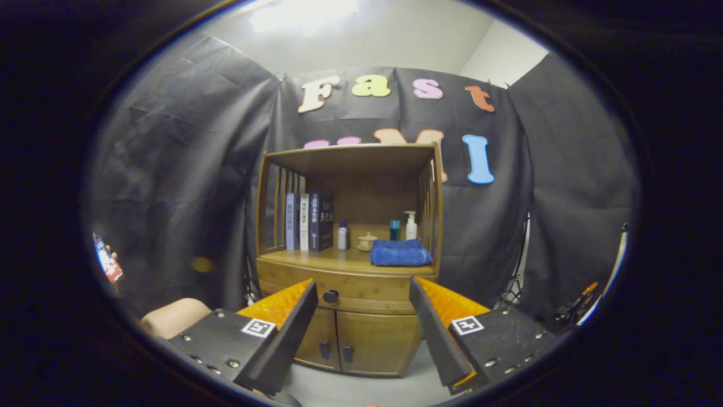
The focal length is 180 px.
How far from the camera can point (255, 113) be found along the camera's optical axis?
0.847 meters

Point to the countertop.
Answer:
(333, 260)

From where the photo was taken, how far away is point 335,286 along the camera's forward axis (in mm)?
489

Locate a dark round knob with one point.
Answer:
(331, 295)

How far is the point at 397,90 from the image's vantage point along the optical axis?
924mm

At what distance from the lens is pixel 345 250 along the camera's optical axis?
0.772m

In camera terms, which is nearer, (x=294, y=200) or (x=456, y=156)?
(x=294, y=200)

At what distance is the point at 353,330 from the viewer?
0.477 metres

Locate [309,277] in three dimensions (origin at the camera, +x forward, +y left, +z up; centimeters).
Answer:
(50.2, 16.8, -22.8)

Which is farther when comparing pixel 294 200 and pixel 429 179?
pixel 294 200

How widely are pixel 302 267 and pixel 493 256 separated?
988mm

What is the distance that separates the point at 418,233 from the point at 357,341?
55.5 centimetres

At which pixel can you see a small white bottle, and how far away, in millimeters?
(342, 235), 782 millimeters

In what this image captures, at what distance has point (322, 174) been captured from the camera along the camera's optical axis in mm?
866

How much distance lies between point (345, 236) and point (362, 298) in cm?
36.4

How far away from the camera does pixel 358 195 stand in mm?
889

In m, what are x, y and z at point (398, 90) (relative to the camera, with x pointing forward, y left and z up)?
(0.923, -0.207, 0.880)

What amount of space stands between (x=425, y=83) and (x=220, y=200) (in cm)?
147.1

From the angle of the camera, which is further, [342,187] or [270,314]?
[342,187]

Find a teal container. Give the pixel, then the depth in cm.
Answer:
(394, 229), 76.1 cm

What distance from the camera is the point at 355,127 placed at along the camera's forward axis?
3.053 feet

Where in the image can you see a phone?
[108,259]

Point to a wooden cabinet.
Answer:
(361, 339)
